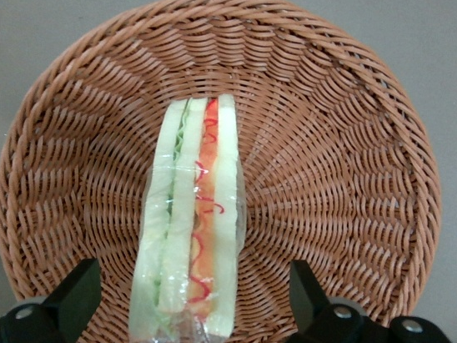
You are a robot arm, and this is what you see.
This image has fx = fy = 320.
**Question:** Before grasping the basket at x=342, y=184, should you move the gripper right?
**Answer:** Yes

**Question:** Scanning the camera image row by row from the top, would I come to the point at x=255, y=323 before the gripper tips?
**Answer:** No

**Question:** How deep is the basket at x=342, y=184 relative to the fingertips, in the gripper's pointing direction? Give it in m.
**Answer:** ~0.092 m

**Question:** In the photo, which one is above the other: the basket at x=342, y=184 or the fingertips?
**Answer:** The basket at x=342, y=184

